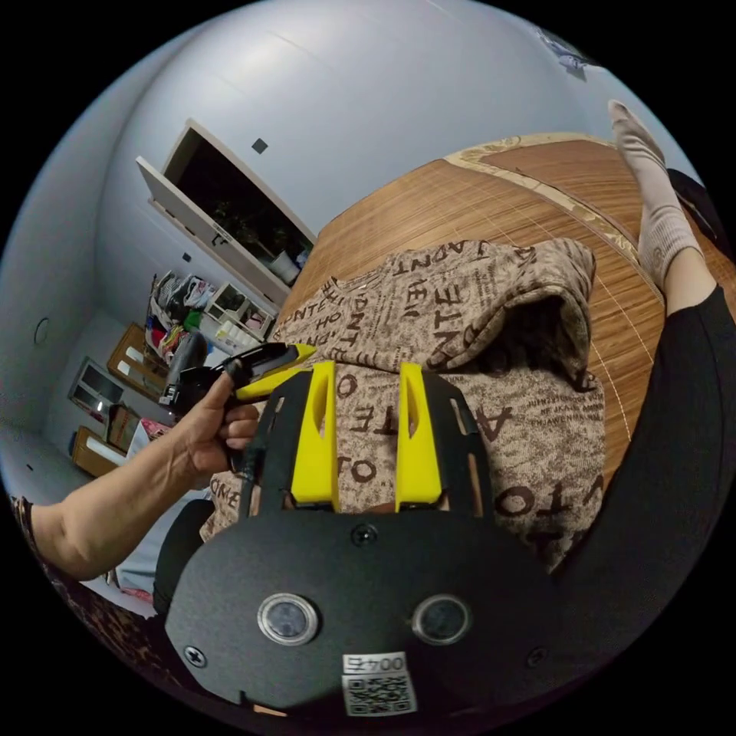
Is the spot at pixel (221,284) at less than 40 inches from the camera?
Nope
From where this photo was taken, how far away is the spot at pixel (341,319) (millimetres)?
Roughly 468 millimetres.
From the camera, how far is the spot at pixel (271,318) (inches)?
120.7 inches from the camera.
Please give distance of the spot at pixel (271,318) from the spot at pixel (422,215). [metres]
I get 3.052 metres.
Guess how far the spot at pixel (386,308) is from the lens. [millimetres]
The depth is 391 millimetres.
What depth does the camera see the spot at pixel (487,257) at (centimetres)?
About 28.4 centimetres from the camera.
